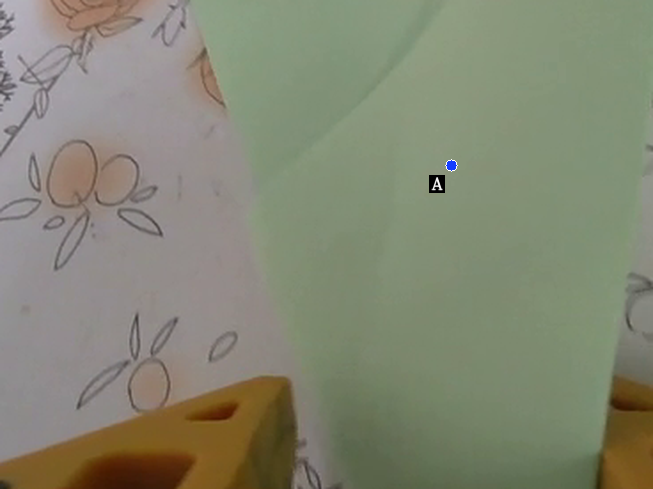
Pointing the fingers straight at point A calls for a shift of 0cm to the right and 3cm up.
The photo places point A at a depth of 9cm.
